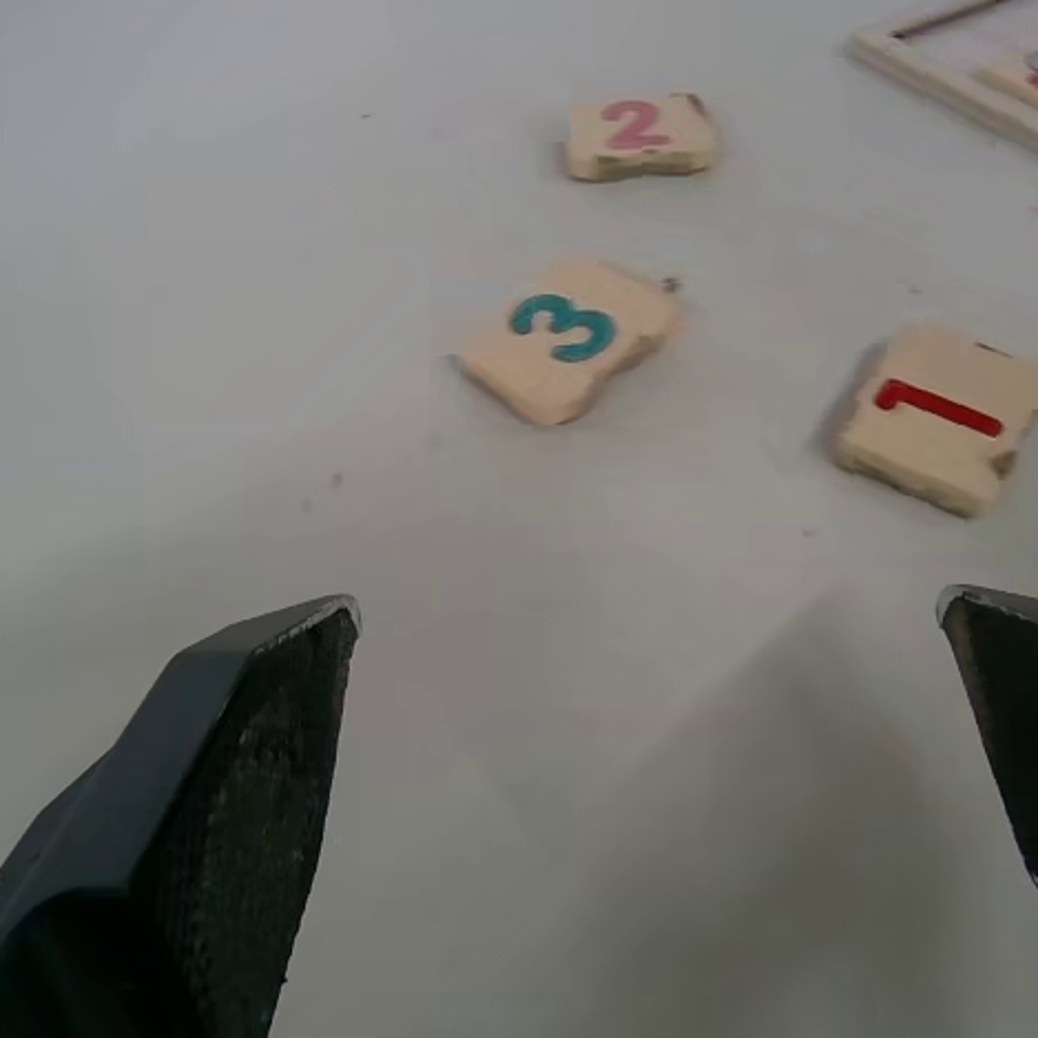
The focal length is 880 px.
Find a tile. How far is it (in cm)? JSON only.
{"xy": [948, 410], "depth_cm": 14.8}
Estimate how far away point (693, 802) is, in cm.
11.2
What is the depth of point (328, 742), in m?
0.09
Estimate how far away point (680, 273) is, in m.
0.18
